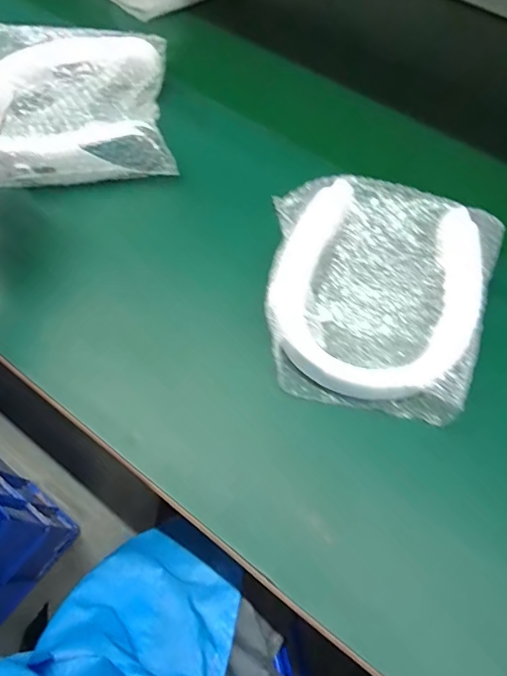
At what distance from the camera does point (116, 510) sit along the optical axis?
3.589 feet

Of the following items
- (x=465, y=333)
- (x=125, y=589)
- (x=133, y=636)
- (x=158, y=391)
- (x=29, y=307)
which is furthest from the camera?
(x=158, y=391)

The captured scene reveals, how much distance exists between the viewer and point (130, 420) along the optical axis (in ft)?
2.292

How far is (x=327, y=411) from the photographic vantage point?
2.260ft

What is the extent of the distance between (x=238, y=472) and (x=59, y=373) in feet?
1.005

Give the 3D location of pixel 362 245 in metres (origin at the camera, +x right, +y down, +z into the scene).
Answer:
(0.109, -0.091, 0.451)

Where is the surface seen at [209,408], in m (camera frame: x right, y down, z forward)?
(-0.069, 0.113, 0.715)

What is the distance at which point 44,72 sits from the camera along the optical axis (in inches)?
21.08

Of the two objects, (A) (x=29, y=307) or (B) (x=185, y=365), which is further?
(B) (x=185, y=365)

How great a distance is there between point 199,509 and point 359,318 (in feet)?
1.434

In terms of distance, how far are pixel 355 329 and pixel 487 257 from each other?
13.9 centimetres

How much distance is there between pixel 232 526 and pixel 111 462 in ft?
1.635

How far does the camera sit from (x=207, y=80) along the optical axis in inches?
26.81

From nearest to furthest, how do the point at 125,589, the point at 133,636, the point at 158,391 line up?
the point at 133,636 < the point at 125,589 < the point at 158,391

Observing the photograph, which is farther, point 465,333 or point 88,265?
point 88,265

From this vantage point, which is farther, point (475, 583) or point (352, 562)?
point (352, 562)

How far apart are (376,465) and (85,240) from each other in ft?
1.643

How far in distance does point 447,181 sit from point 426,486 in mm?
420

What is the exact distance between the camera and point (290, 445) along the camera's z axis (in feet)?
2.292

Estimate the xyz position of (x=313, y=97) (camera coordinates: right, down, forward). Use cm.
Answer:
(8.4, -33.6, 64.1)

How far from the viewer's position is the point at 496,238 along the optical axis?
446mm

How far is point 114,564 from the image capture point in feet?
1.813

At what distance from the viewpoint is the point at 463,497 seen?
56.6 cm
